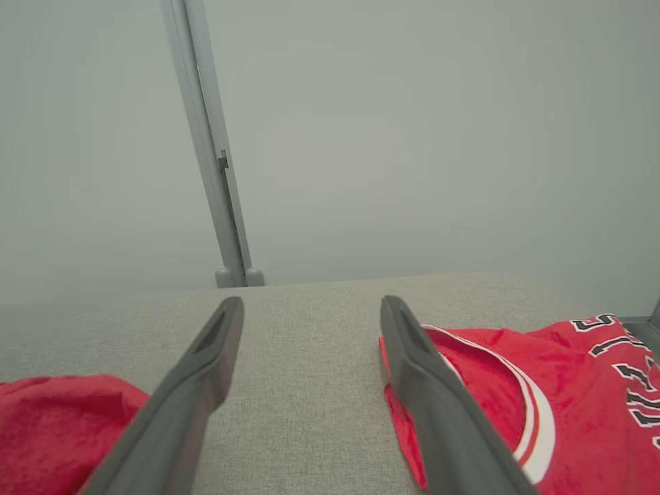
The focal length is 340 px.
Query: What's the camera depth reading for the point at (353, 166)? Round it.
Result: 27 inches
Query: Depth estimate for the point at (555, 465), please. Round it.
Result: 7 inches
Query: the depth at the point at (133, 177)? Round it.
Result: 27 inches
